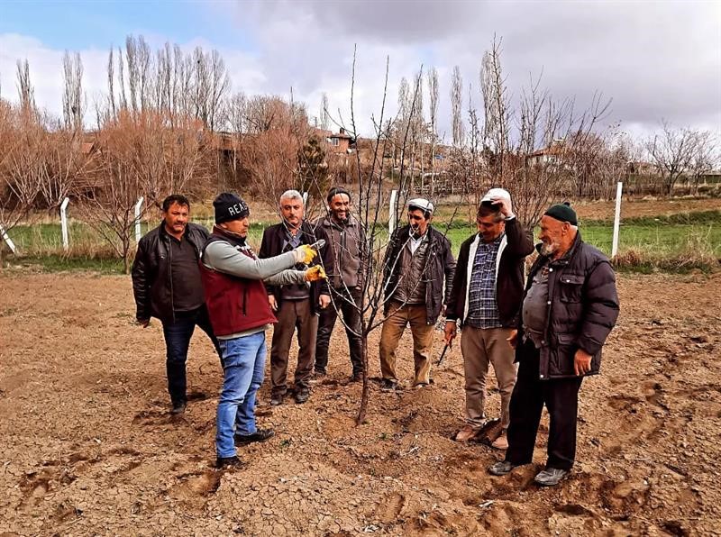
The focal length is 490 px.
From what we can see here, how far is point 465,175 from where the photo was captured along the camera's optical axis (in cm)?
683

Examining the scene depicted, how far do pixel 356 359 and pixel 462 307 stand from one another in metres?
1.53

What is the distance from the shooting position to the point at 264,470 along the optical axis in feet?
9.71

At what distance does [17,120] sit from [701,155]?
31.9 m

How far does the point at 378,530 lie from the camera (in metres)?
2.49

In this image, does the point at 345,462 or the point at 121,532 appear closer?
the point at 121,532

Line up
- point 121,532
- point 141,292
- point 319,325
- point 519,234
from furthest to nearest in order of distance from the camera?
point 319,325 > point 141,292 > point 519,234 > point 121,532

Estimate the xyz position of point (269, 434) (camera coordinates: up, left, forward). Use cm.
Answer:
(-117, 65, 348)

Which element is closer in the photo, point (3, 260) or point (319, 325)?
point (319, 325)

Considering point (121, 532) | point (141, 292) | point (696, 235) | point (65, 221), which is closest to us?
point (121, 532)

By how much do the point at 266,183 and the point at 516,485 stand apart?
9.13 metres

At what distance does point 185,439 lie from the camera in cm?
361

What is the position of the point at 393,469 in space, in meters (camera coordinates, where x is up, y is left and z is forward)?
(-1.27, -0.21, 3.11)

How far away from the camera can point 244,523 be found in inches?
99.6

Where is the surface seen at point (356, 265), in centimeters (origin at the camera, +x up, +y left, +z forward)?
(3, 4, 451)

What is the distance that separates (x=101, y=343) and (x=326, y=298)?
3.49 meters

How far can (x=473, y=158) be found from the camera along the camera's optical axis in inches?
254

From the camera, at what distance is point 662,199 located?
2512 centimetres

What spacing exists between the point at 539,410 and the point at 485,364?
0.57 meters

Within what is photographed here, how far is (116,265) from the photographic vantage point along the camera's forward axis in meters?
11.6

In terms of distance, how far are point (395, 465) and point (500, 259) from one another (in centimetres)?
150

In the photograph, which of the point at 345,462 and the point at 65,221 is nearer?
the point at 345,462

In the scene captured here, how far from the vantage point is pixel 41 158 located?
1206cm
